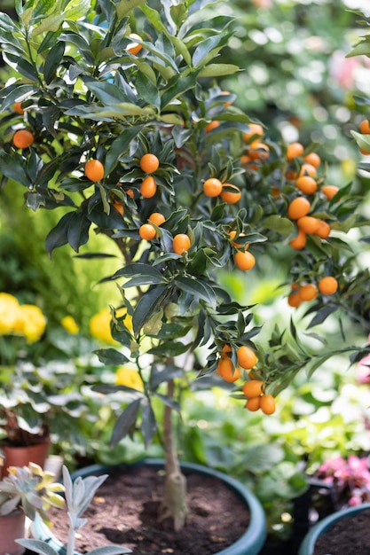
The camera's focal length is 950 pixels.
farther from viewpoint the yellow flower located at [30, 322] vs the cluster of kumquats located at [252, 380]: The yellow flower
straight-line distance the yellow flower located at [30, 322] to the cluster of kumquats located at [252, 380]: 59 cm
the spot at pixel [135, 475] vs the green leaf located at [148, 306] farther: The spot at pixel [135, 475]
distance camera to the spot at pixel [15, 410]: 166 cm
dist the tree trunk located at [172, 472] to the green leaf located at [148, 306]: 44 cm
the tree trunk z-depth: 158 cm
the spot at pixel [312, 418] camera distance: 199 cm
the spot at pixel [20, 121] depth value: 143 cm
